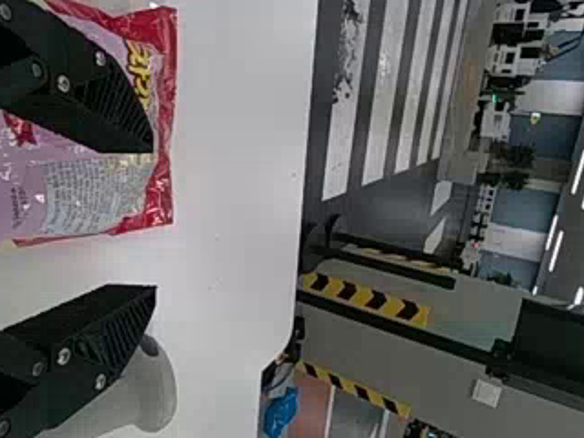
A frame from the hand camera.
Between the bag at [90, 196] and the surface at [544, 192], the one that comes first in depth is the bag at [90, 196].
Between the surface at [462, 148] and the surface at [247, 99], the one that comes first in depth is the surface at [247, 99].
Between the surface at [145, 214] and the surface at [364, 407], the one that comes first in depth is the surface at [145, 214].
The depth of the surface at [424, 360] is 7.5 feet.
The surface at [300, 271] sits 8.4 feet from the camera.
